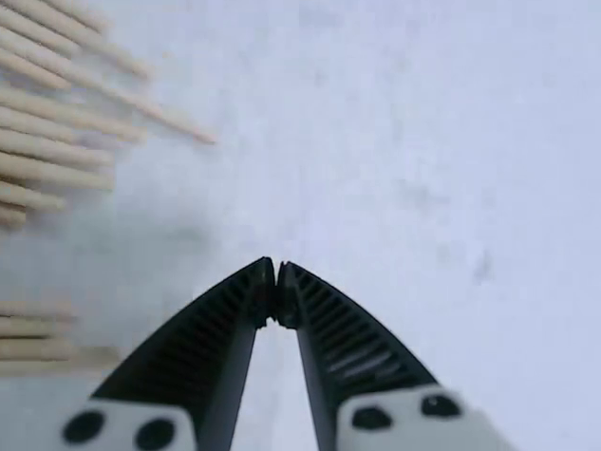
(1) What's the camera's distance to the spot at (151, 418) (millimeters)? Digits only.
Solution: 76
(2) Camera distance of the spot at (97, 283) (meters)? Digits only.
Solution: 0.135
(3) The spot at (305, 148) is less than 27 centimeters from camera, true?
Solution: Yes.
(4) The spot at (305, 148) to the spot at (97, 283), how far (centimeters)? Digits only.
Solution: 8.5
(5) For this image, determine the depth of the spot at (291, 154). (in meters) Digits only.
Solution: 0.160
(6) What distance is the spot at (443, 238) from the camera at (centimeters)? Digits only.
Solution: 18.8
